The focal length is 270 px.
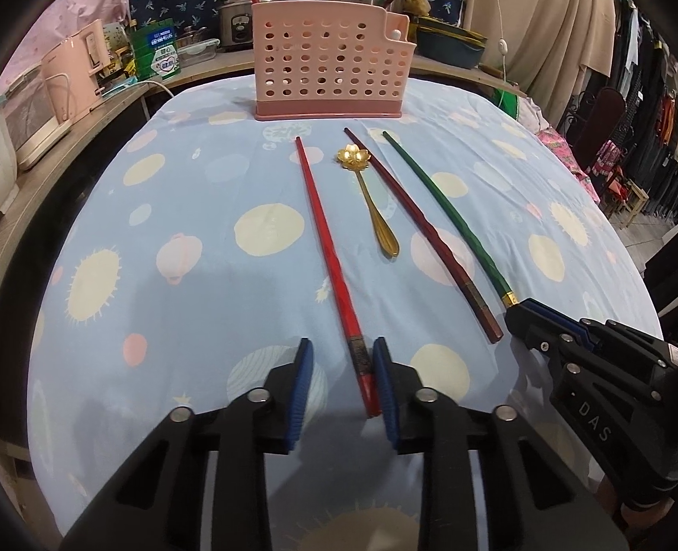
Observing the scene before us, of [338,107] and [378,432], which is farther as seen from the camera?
[338,107]

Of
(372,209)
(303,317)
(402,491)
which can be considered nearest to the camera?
(402,491)

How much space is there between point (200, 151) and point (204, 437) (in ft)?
0.828

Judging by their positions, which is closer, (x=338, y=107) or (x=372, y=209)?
(x=372, y=209)

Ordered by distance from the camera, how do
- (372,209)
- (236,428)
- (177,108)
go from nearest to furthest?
(236,428) → (372,209) → (177,108)

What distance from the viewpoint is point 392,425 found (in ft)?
0.228

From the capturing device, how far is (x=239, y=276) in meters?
0.146

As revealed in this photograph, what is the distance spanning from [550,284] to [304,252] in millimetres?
184

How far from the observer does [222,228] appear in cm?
16.5

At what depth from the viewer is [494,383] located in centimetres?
11.8

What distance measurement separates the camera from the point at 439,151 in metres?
0.241

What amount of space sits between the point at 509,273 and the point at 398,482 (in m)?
0.150

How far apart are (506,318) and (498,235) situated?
7.7cm

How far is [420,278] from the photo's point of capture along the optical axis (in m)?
0.153

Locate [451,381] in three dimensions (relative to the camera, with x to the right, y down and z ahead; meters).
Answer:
(0.057, 0.054, 0.119)

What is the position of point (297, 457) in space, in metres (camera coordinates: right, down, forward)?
(-0.019, 0.080, 0.097)

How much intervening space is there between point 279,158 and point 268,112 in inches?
3.93

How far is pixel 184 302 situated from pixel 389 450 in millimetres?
133

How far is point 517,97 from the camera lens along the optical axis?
66.0 centimetres

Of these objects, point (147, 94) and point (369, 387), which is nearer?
point (369, 387)

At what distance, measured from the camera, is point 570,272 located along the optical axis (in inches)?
6.54

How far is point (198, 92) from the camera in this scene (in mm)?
342

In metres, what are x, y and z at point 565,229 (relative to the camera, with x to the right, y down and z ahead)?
(0.233, -0.047, 0.197)
